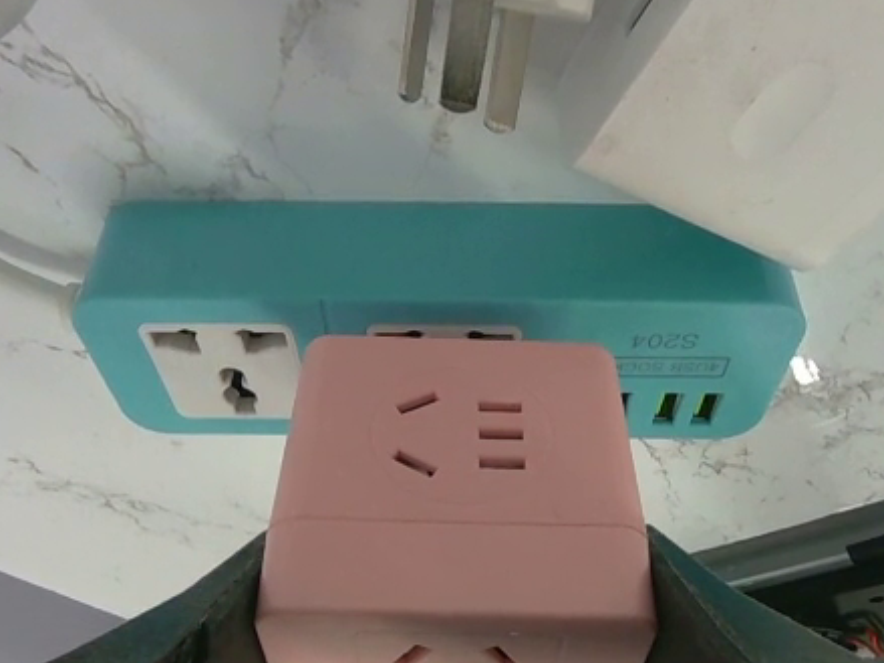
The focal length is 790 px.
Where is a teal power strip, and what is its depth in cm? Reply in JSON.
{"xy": [206, 299], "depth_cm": 16.3}
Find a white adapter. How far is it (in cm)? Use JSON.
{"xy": [770, 93], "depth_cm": 12.3}
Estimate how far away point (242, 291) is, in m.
0.164
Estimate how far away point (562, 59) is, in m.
0.151
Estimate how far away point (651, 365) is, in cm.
17.7
